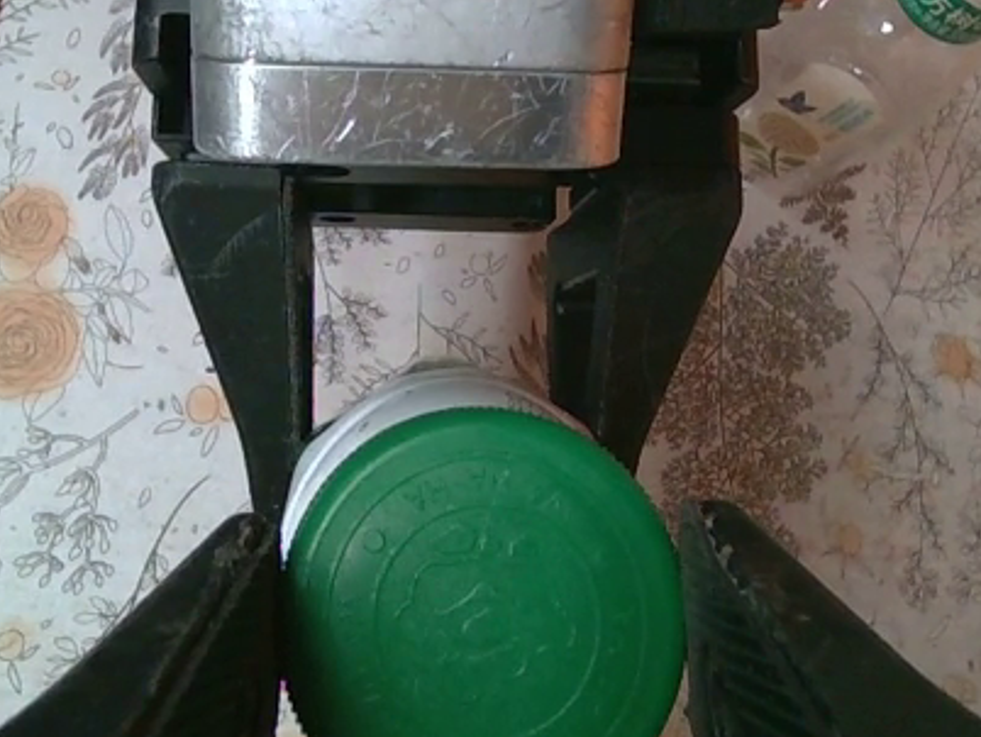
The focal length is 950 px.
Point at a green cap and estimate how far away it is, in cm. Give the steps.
Location: (484, 591)
Endpoints: (286, 611), (679, 611)
Span in pixels = 679 − 286 = 393 px
Actual span ≈ 3.7 cm
Depth = focal length × actual span ÷ span in pixels = 950 × 3.7 ÷ 393 = 8.9 cm
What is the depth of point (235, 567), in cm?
8.1
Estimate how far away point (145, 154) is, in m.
0.35
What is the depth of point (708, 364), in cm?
37.0
